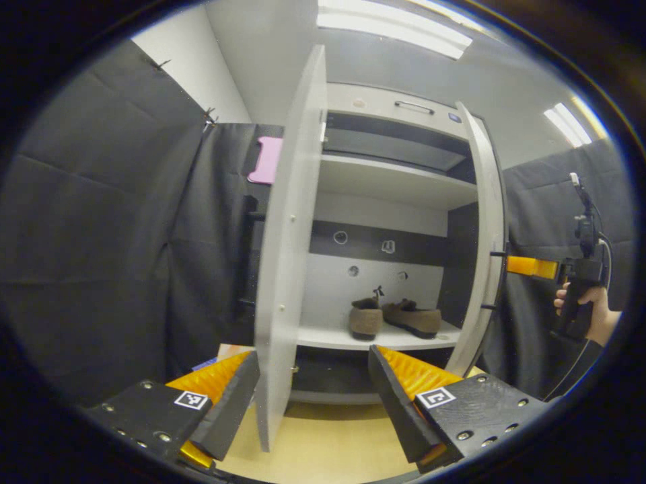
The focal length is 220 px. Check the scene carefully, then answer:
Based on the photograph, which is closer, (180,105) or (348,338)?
(348,338)

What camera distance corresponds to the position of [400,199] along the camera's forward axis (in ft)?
2.288

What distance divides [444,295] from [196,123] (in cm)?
170.5

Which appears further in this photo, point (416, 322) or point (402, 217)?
point (402, 217)

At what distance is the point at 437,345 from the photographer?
1.432 feet

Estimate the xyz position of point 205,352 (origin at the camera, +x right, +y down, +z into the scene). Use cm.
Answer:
(-61.3, 67.4, 87.7)

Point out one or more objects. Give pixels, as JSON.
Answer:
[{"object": "floor", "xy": [321, 444]}, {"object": "cabinet", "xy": [395, 181]}]

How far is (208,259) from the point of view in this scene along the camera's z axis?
0.964 metres

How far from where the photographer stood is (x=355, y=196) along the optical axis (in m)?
0.731

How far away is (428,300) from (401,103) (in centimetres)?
77.1

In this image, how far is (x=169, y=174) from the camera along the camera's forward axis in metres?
0.874

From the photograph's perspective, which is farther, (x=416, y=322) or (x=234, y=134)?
(x=234, y=134)

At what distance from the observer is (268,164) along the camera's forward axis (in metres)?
1.102

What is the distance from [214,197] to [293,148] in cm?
100.2

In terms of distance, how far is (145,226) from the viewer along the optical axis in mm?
743

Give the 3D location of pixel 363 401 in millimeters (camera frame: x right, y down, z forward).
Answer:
(110, 451, 388)

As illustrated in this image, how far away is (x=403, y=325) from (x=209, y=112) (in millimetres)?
1803

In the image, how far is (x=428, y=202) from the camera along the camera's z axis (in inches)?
26.74
